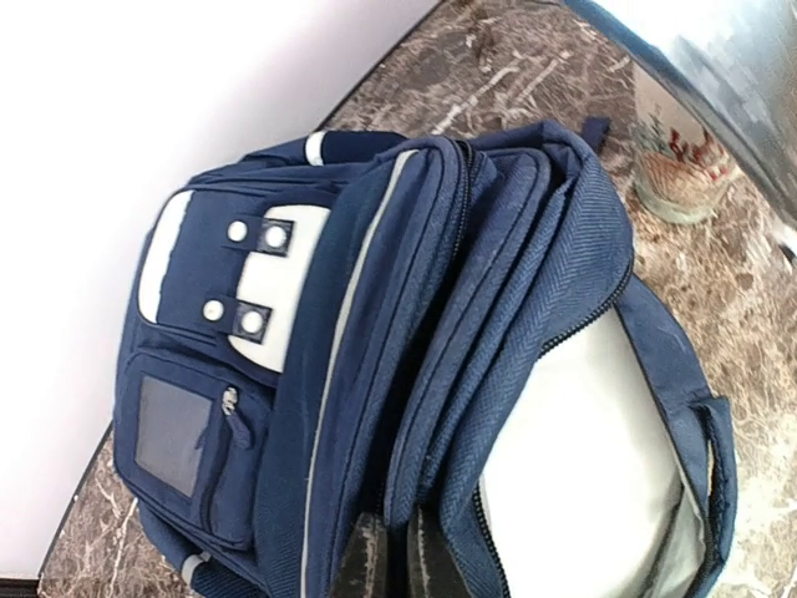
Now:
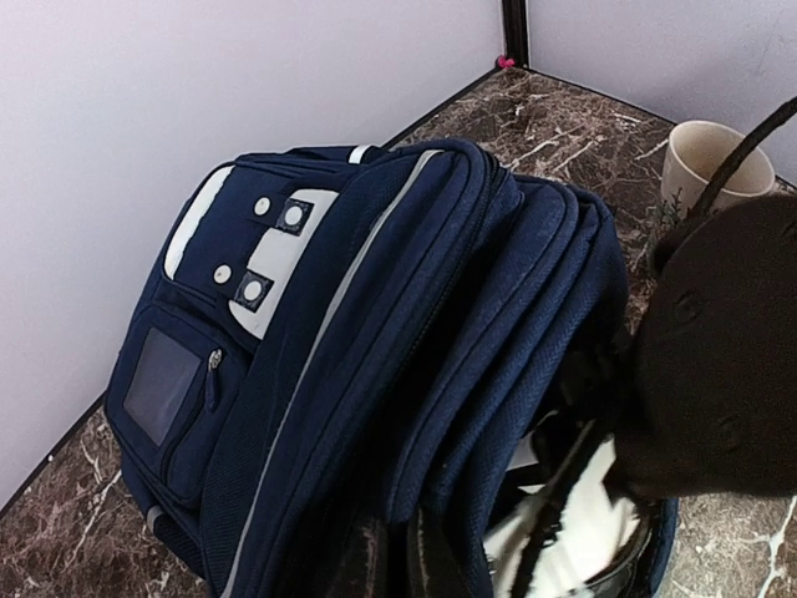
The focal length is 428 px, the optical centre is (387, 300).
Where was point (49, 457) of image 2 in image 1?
[74, 497]
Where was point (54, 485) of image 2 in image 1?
[82, 525]
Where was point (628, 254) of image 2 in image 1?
[614, 185]
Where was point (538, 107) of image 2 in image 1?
[491, 33]
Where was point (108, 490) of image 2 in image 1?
[127, 523]
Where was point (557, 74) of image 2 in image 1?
out of view
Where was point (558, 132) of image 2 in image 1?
[517, 56]
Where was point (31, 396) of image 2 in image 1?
[40, 448]
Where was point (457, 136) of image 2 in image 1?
[406, 83]
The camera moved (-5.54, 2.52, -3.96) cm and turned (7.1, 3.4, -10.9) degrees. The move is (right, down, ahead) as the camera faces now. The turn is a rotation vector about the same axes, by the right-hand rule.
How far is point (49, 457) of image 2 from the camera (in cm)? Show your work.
Same point in image 1: (74, 497)
Lens distortion: too large to triangulate
Estimated depth ≈ 40.9 cm
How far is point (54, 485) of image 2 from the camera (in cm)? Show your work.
Same point in image 1: (82, 525)
Lens distortion: too large to triangulate
Estimated depth ≈ 37.5 cm
